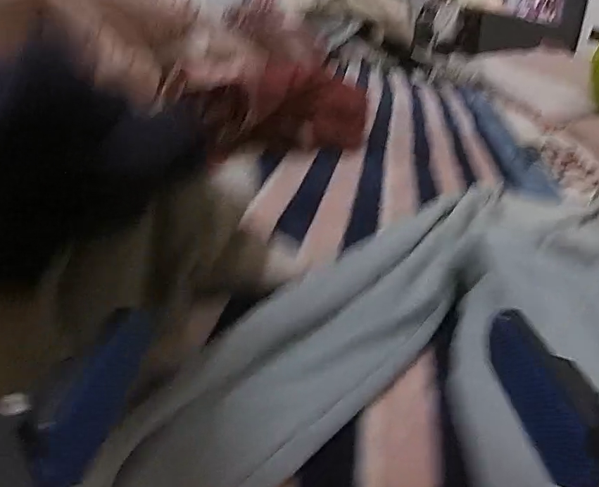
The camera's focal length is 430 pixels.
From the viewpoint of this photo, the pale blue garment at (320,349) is 27.3 centimeters away.
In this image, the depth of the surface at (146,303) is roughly 23.7 centimeters.
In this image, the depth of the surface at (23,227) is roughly 15.5 centimeters.
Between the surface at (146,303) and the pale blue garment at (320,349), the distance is 11.2 centimeters.
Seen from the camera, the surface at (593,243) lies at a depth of 39.4 centimeters.
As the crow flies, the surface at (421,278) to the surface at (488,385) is 11.0 centimeters.
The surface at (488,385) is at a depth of 23.4 centimeters.
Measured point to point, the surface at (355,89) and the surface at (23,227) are 60.2 centimeters apart.
